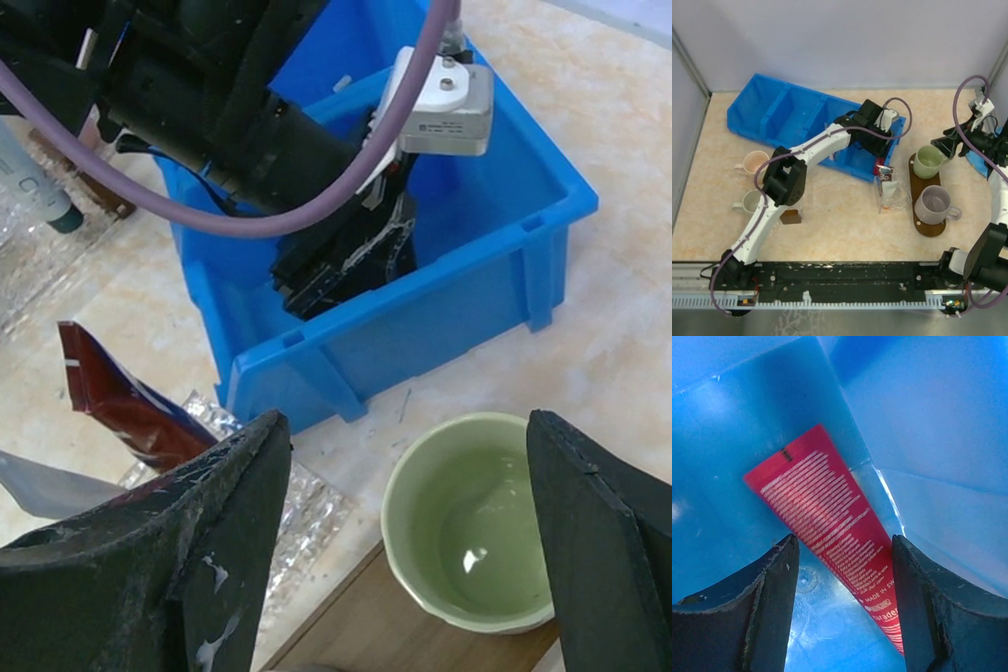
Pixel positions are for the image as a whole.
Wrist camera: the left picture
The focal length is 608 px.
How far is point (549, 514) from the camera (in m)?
0.127
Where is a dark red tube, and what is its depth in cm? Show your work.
Position in the image: (127, 403)
Opposite edges: (103, 424), (138, 381)
Size in the image = √((138 - 103)² + (424 - 381)²) = 55 px
True size ≈ 2.4 cm
Distance = focal length · true size / size in the image = 608 · 2.4 / 55 = 26.5 cm
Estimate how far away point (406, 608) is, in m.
0.319
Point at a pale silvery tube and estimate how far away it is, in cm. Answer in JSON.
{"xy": [22, 483], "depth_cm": 23.8}
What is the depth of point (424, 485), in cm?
27.8
